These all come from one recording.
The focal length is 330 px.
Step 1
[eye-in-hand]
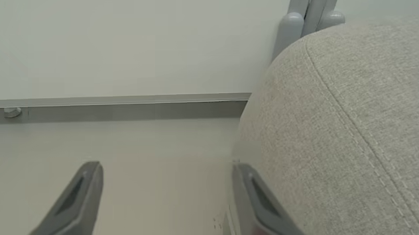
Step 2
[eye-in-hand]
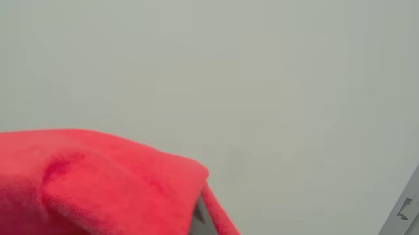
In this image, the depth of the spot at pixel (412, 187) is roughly fifty-six centimetres.
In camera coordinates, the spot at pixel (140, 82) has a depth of fifty-nine centimetres.
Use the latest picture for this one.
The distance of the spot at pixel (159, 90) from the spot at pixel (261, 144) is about twenty centimetres.
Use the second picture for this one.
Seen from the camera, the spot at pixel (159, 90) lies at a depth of fifty-eight centimetres.
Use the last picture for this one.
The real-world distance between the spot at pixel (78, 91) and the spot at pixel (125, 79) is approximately ten centimetres.
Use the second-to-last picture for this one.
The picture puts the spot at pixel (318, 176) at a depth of twenty-two centimetres.
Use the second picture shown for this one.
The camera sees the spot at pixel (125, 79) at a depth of fifty-nine centimetres.
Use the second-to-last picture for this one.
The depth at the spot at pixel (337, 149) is twenty-two centimetres.
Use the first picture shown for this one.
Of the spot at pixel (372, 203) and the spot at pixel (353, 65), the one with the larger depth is the spot at pixel (353, 65).
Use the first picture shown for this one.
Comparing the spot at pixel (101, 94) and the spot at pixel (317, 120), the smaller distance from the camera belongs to the spot at pixel (317, 120).
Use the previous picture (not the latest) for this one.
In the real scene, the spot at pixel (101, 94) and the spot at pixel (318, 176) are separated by forty-eight centimetres, point to point.
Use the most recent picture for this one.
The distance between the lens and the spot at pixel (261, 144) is fifty-eight centimetres.
